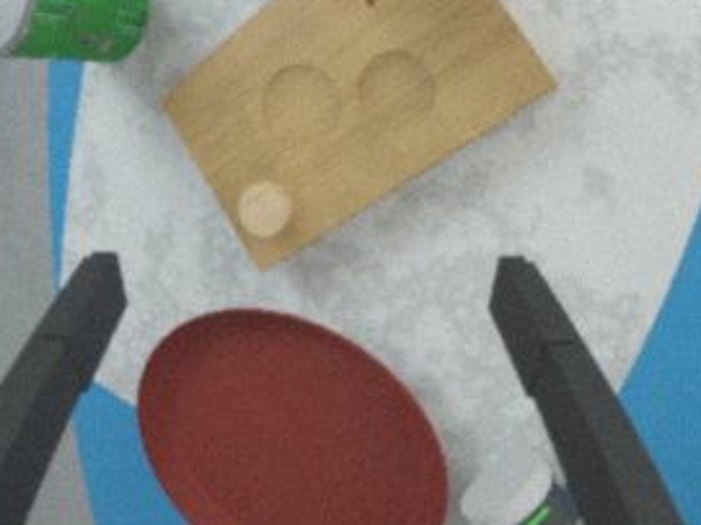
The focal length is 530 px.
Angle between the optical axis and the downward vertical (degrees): 24
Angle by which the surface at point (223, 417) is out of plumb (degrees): 90
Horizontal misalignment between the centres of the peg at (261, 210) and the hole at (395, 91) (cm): 10
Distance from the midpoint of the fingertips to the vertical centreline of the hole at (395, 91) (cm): 6
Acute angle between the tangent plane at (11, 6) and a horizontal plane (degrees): 2
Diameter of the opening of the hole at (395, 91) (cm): 4
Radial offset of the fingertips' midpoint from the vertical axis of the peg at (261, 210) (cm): 9
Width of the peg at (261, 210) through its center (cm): 3
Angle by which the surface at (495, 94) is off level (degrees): 0
